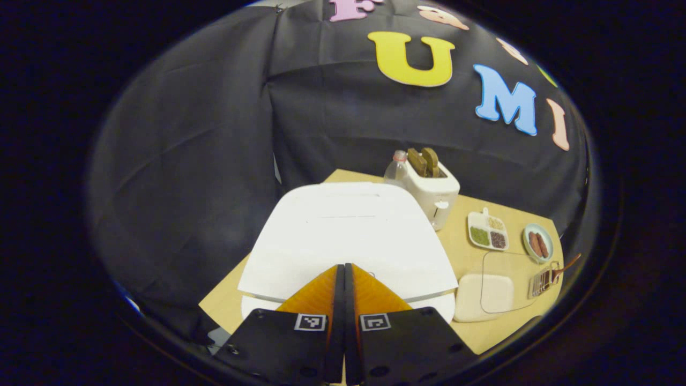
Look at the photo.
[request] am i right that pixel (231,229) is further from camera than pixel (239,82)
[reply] Yes.
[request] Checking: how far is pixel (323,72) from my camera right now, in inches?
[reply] 22.8 inches.
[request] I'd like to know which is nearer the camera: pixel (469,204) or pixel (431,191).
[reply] Pixel (431,191).
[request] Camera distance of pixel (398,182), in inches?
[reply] 17.8 inches.
